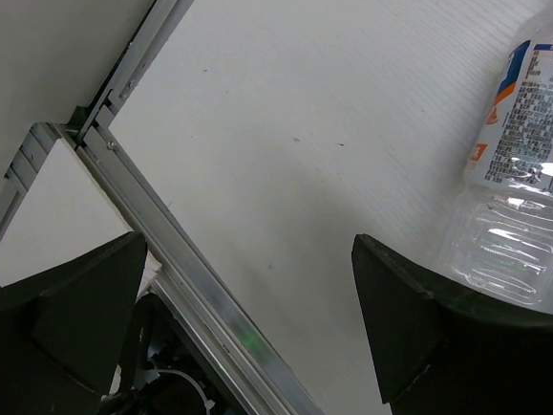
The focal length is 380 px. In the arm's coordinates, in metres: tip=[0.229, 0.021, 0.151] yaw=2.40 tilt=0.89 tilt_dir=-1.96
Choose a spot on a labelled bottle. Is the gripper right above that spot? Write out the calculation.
Labelled bottle: at (506, 248)
Going straight down, the gripper lands at: (331, 210)
Offset right in the image ~ 0.104 m
Offset up in the image ~ -0.010 m
Image right, in the arm's axes = (cos(yaw), sin(yaw)) = (cos(2.40), sin(2.40)) = (-0.737, 0.675)
Image up, in the arm's axes = (-sin(yaw), cos(yaw)) = (-0.675, -0.737)
Move = offset right * image right + offset up * image up = 0.104 * (-0.737, 0.675) + (-0.010) * (-0.675, -0.737) = (-0.070, 0.078) m
Goal = tip + move = (0.229, 0.021) + (-0.070, 0.078) = (0.159, 0.099) m
Distance to move = sqrt((-0.070)**2 + 0.078**2) = 0.105 m
Lined up (within 0.02 m)? 0.105 >= 0.02, so no
